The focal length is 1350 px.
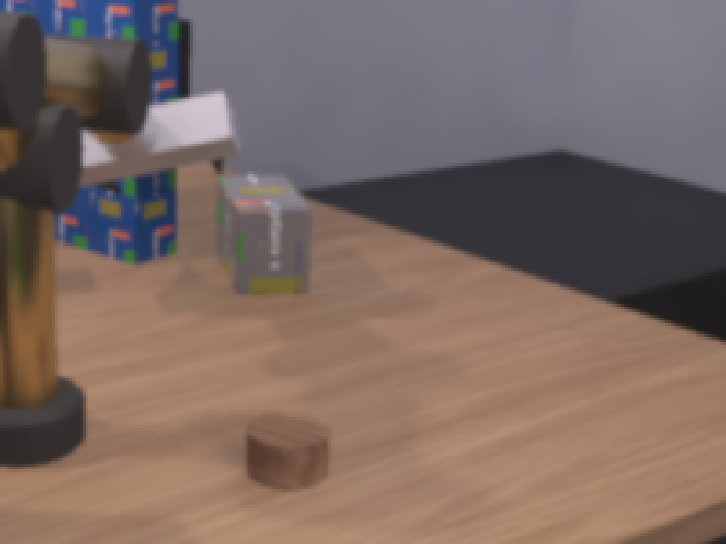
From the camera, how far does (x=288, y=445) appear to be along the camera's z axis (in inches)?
33.20

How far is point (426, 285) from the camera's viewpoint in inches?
49.34

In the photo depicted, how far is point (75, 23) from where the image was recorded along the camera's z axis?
124.2 centimetres

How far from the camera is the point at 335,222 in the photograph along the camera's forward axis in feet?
4.73

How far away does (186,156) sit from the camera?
42.99 inches

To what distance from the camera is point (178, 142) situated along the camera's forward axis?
1065mm

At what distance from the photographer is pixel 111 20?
1.21 meters

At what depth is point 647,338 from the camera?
45.33 inches

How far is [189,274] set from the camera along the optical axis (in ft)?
4.10

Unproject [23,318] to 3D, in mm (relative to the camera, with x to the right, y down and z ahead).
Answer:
(-215, 30, 842)
